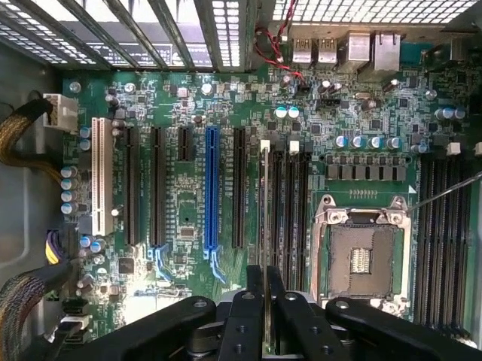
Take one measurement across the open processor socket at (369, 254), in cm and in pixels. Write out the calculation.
Physical span ≈ 7.6 cm
Edges: (312, 253), (409, 256)
Span in the image = √((409 − 312)² + (256 − 253)²) = 97 px
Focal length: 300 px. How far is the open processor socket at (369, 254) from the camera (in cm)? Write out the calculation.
Distance = focal length × physical span ÷ span in the image = 300 × 7.6 ÷ 97 = 23.5 cm
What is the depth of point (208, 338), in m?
0.095
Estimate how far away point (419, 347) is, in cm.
7.7
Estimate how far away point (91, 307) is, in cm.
23.2
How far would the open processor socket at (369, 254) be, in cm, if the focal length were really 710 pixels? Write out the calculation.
Distance = focal length × physical span ÷ span in the image = 710 × 7.6 ÷ 97 = 55.6 cm
